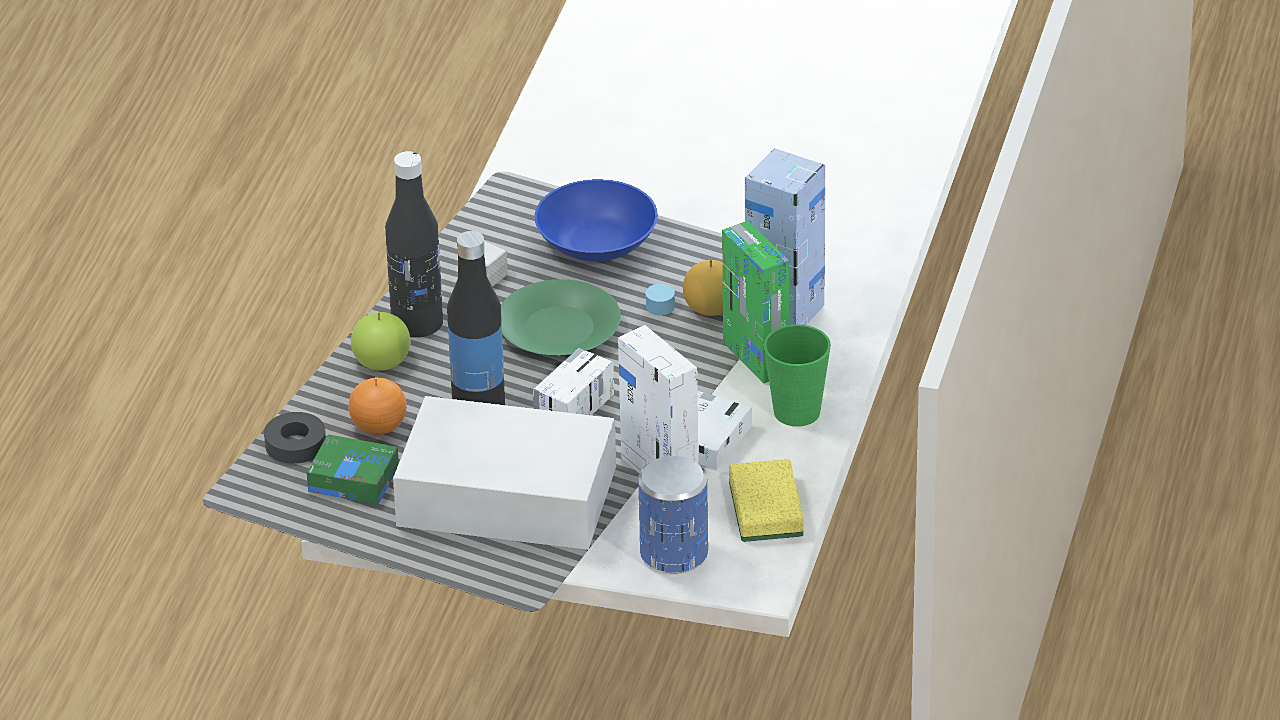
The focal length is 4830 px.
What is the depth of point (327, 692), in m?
5.973
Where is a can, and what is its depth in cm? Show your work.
Position in the image: (673, 514)
Endpoints: (673, 456), (673, 572)
Size in pixels = 572 - 456 = 116 px
Actual size: about 12.6 cm
Depth = focal length * actual size / size in pixels = 4830 * 12.6 / 116 = 524.6 cm
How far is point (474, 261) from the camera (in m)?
5.315
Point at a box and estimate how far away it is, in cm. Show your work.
Position in the image: (752, 294)
Endpoints: (755, 228), (755, 374)
Size in pixels = 374 - 228 = 146 px
Actual size: about 17.3 cm
Depth = focal length * actual size / size in pixels = 4830 * 17.3 / 146 = 572.3 cm
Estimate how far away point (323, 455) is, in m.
5.342
